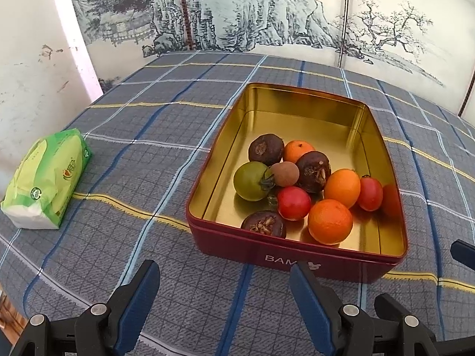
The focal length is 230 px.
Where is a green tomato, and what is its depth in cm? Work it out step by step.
Location: (252, 179)
Edges: (242, 197), (264, 164)
Apparent size = sqrt((264 - 242)^2 + (197 - 164)^2) = 40 px
Actual size ≈ 3.7 cm
Depth = focal length * actual size / apparent size = 230 * 3.7 / 40 = 21.3 cm
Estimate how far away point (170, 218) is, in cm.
21.9
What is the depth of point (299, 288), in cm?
9.4
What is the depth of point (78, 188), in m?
0.259
